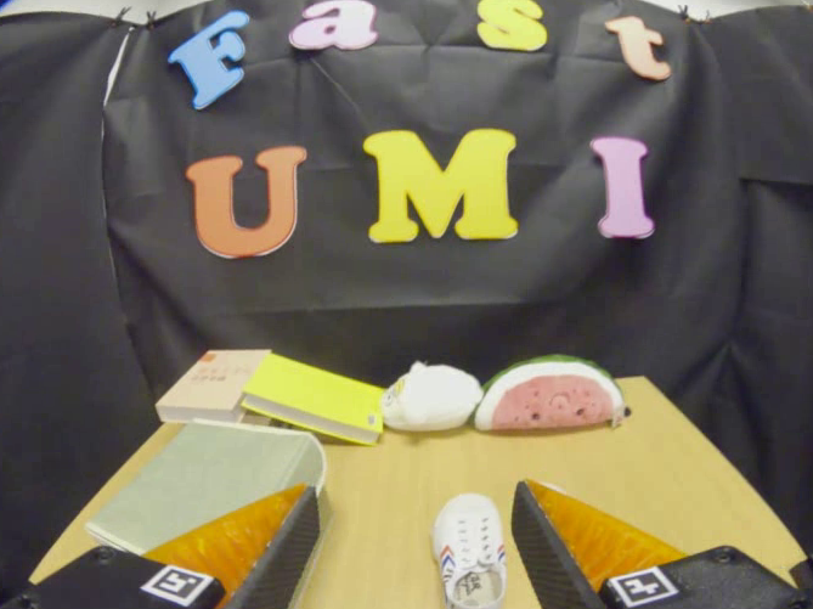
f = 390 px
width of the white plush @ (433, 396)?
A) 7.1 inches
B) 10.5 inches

A

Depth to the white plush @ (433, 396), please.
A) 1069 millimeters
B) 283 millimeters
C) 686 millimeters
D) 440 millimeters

C

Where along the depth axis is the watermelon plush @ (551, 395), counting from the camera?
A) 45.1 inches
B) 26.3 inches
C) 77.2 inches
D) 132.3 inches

B

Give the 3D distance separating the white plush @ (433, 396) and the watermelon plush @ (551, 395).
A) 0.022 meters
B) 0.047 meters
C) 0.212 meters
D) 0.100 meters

C

